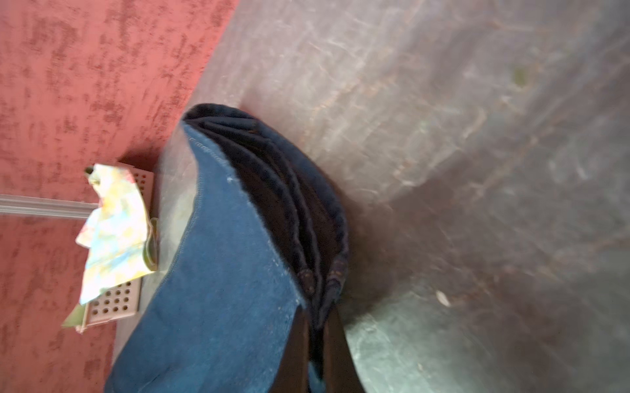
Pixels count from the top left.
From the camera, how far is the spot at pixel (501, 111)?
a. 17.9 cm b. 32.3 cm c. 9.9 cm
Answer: c
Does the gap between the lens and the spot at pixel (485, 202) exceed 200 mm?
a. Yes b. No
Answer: b
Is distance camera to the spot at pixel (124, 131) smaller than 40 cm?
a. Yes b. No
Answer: b
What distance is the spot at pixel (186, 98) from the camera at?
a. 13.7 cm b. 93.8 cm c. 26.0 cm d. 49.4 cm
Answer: d
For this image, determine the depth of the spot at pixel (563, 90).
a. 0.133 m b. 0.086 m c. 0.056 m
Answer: b
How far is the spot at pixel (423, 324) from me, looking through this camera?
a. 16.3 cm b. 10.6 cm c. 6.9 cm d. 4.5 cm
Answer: b
